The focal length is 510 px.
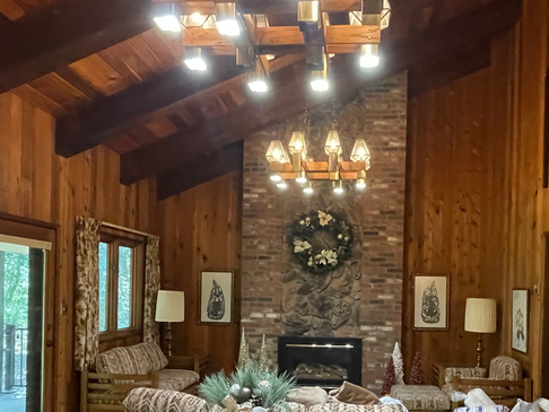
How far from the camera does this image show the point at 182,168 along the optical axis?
24.1ft

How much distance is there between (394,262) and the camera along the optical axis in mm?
6372

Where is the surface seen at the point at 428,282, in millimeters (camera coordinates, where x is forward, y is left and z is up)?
(6483, -2034, -1021)

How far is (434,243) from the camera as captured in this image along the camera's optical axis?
21.8 ft

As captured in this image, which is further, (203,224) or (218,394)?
(203,224)

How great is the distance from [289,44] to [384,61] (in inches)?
166

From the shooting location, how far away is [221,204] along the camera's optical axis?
23.8 ft

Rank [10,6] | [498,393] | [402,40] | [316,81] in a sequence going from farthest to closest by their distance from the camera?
1. [402,40]
2. [498,393]
3. [10,6]
4. [316,81]

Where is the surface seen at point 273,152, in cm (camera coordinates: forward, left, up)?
(450, -2, 41)

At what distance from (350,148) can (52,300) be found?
3.94 m

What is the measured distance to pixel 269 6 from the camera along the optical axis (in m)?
2.19

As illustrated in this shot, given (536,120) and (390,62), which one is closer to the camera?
(536,120)

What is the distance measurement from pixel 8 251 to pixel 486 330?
4865mm

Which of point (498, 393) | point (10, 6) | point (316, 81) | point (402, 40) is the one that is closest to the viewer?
point (316, 81)

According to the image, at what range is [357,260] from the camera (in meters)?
6.45

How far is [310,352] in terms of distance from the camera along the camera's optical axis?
6334 mm

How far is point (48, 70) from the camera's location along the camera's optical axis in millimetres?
3669

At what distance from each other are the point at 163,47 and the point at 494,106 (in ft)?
14.0

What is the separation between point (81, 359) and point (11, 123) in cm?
224

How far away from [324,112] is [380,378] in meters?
3.46

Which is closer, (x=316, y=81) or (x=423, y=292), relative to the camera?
(x=316, y=81)

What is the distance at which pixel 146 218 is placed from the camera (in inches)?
271

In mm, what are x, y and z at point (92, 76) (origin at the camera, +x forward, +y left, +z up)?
(4610, 1470, 1012)
